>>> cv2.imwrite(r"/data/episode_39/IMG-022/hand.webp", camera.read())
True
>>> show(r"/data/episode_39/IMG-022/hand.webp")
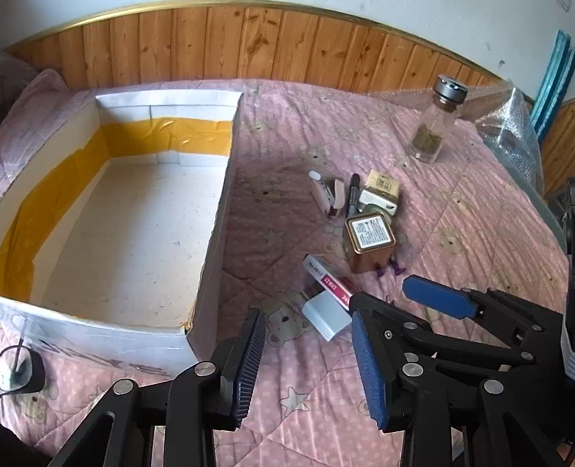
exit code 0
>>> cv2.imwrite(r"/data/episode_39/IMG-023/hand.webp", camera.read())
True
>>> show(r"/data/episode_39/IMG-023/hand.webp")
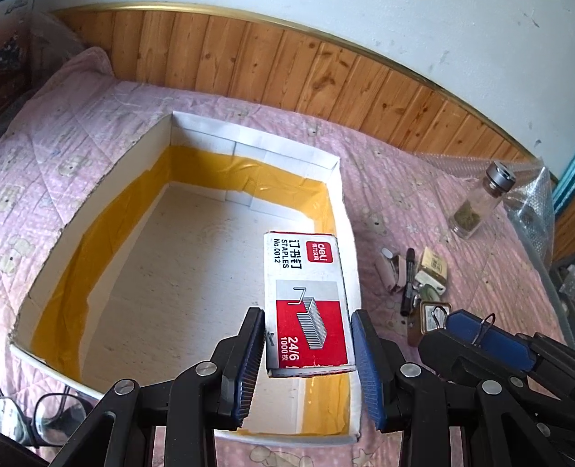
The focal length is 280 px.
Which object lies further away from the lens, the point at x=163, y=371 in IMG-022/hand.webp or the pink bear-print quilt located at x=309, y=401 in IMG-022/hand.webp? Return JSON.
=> {"estimate": "pink bear-print quilt located at x=309, y=401 in IMG-022/hand.webp"}
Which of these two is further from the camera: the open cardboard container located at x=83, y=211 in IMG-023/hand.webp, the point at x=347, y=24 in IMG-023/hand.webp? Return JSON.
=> {"estimate": "point at x=347, y=24 in IMG-023/hand.webp"}
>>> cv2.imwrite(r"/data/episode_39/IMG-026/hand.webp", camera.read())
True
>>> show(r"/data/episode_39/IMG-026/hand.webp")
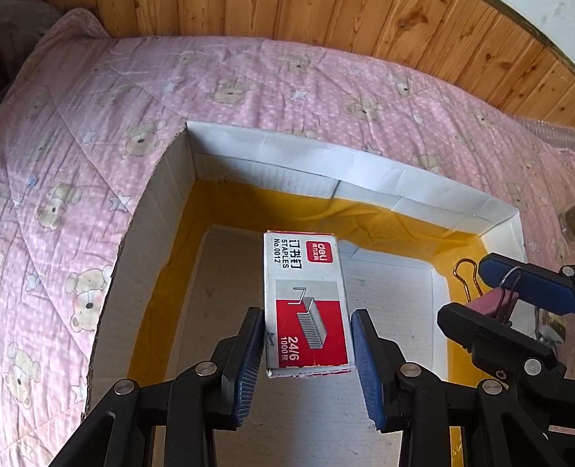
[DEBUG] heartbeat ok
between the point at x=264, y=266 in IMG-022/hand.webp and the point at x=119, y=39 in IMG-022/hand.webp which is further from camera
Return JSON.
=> {"estimate": "point at x=119, y=39 in IMG-022/hand.webp"}
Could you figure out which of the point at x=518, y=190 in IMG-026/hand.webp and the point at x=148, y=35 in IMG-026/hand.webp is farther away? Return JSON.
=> {"estimate": "point at x=148, y=35 in IMG-026/hand.webp"}
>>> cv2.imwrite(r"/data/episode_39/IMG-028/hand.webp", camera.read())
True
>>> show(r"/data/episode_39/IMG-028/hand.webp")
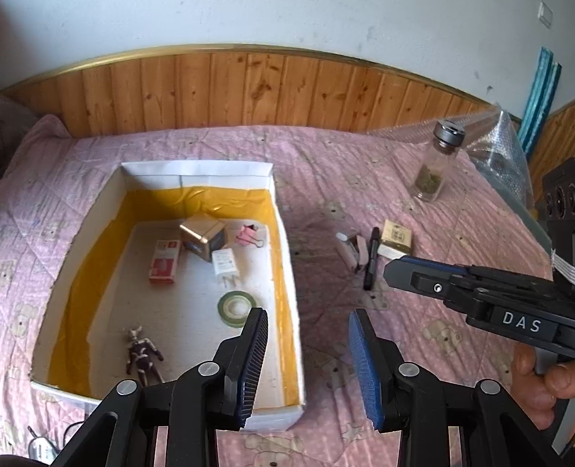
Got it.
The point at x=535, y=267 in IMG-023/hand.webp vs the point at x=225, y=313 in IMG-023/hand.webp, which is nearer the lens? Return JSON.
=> {"estimate": "point at x=225, y=313 in IMG-023/hand.webp"}
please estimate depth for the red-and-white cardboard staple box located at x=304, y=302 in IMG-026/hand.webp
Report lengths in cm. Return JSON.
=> {"estimate_cm": 11.8}
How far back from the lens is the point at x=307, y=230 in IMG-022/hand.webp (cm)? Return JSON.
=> {"estimate_cm": 34.9}
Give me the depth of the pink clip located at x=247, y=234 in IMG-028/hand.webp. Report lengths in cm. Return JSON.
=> {"estimate_cm": 40.7}
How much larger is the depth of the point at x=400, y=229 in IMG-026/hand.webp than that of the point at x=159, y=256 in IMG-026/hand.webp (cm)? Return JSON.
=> {"estimate_cm": 5.1}
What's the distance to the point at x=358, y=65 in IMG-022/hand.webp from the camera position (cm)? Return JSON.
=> {"estimate_cm": 65.2}
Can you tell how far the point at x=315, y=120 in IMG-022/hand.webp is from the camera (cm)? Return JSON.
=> {"estimate_cm": 55.6}
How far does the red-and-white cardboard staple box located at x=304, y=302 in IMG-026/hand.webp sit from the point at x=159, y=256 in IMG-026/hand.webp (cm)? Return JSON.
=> {"estimate_cm": 8.1}
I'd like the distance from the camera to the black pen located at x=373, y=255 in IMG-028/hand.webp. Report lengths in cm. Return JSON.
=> {"estimate_cm": 42.3}
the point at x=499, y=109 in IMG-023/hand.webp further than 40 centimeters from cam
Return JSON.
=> {"estimate": true}
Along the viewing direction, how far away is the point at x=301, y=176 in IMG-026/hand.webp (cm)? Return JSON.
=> {"estimate_cm": 15.9}
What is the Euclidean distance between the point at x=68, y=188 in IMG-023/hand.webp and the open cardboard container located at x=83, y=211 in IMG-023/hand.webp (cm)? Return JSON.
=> {"estimate_cm": 23.2}
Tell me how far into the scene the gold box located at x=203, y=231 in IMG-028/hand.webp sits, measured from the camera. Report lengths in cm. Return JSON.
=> {"estimate_cm": 36.7}
